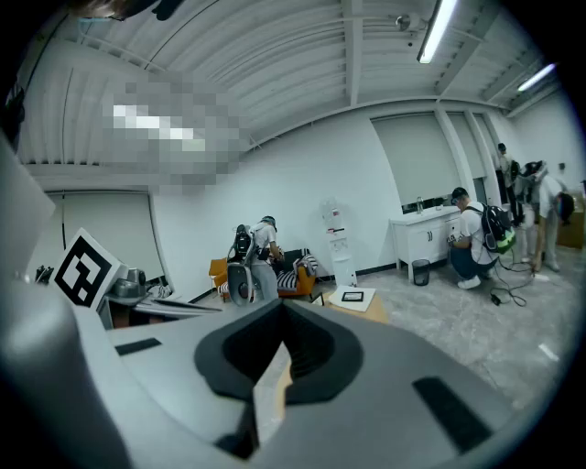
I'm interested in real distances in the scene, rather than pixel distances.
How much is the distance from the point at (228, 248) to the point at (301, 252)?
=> 1.57 m
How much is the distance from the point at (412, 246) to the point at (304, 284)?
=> 1.44 m
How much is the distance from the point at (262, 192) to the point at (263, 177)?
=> 0.28 m
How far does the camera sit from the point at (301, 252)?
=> 2.24 m
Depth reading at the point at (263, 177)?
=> 2.34 m
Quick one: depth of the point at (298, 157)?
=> 2.10 m
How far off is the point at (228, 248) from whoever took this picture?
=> 2.78 m
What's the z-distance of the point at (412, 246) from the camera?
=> 1.34 m
